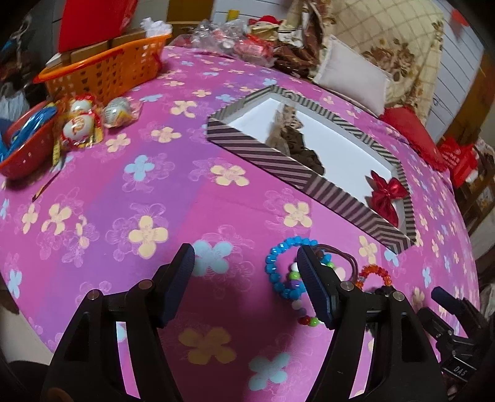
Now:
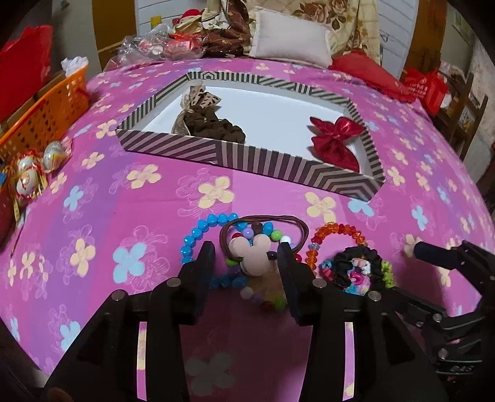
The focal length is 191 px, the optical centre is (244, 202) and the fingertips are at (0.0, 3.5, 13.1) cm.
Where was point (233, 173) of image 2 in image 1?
[312, 202]
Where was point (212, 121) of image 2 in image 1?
[301, 147]
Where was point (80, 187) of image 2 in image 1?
[150, 159]
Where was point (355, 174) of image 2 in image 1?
[398, 232]
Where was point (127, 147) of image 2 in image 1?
[214, 138]
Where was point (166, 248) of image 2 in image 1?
[252, 253]
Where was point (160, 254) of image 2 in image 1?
[246, 258]
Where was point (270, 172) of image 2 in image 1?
[340, 211]
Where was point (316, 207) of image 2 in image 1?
[365, 249]
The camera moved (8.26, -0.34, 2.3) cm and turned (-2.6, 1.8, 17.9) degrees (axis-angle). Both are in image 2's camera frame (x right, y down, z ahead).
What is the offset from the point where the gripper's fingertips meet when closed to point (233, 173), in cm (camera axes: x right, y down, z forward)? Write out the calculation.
In image 1: (312, 202)
Lens distortion: small
Without the rotation = (312, 202) rotated by (2.6, -1.8, -17.9) degrees = (301, 174)
Shift in x = 301 - 233 = 68 px
Pixels from centre = 301 - 244 = 57 px
Depth = (focal length * move right - pixels from centre * move ahead) / shift = (191 * 8.26 - 57 * 2.3) / 68 = (1577.66 - 131.1) / 68 = 1446.56 / 68 = 21.3 cm
Right of the camera = (x - centre x) * depth / focal length = (233 - 244) * 21.3 / 191 = -1.2 cm
Down from the camera = (y - centre y) * depth / focal length = (173 - 202) * 21.3 / 191 = -3.2 cm
Offset = (right, down, depth) - fingertips = (-1.2, -3.2, 21.3) - (0.0, 3.5, 13.1) = (-1.2, -6.7, 8.2) cm
Would closing now pinch that exact spot? no
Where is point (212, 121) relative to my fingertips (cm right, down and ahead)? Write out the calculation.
In image 1: (301, 147)
Lens distortion: too large to triangulate
Depth ≈ 22.4 cm
Right of the camera ≈ -4.2 cm
Down from the camera ≈ -10.3 cm
Offset = (right, down, depth) - fingertips = (-4.2, -10.3, 22.4) - (0.0, 3.5, 13.1) = (-4.2, -13.8, 9.3) cm
Would closing now pinch that exact spot? no
